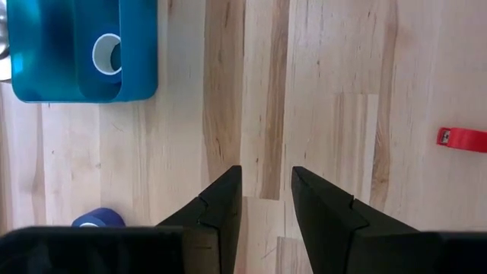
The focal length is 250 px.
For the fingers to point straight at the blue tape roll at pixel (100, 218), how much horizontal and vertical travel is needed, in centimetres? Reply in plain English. Move the gripper 18.1 centimeters left and 13.0 centimeters down.
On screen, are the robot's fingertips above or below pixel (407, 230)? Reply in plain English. The robot's fingertips appear above pixel (407, 230) in the photo.
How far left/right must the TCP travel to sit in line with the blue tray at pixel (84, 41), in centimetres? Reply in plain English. 20.4 centimeters left, more or less.
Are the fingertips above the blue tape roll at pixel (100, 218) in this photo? Yes.
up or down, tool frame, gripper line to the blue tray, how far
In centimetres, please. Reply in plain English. Move 6.6 centimeters up.
